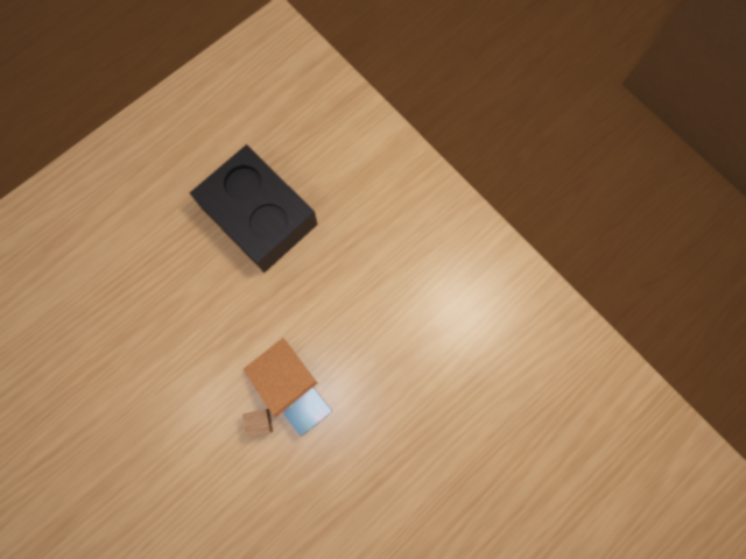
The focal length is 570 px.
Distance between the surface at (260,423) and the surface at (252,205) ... 291 mm
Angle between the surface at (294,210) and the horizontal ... 1°
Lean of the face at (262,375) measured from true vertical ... 60°
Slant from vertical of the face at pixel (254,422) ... 90°
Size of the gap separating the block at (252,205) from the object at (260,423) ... 190 mm
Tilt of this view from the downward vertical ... 13°
